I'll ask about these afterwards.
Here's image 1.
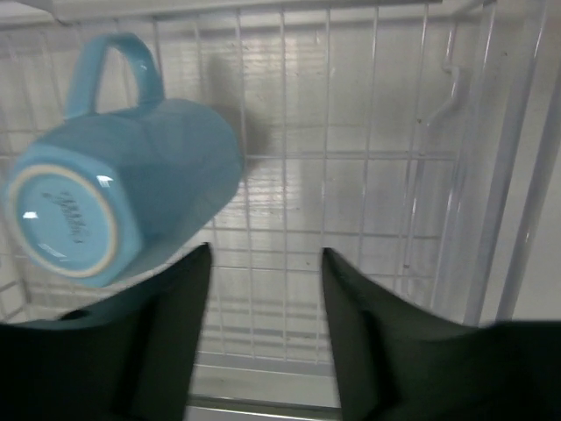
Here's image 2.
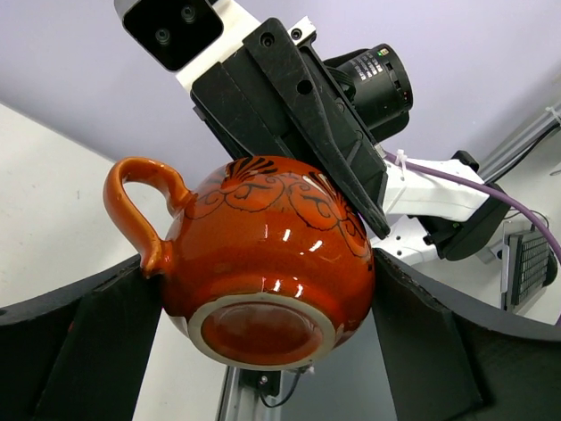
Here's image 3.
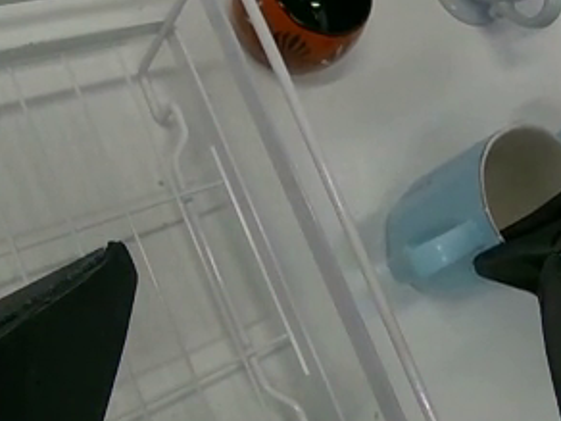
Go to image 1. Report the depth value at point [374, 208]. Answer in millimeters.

271mm

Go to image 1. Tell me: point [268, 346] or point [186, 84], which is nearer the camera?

Point [186, 84]

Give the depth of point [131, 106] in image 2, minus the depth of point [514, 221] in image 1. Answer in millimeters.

422mm

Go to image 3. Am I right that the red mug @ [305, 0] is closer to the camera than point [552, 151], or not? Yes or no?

No

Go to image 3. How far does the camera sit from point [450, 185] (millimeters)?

387mm

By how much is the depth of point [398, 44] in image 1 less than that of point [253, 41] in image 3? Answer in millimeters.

229mm

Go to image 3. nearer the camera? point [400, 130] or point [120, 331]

Point [120, 331]

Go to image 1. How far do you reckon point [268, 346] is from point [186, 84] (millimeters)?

247mm

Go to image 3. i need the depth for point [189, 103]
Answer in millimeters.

447mm

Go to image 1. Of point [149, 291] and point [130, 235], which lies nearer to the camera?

Point [149, 291]

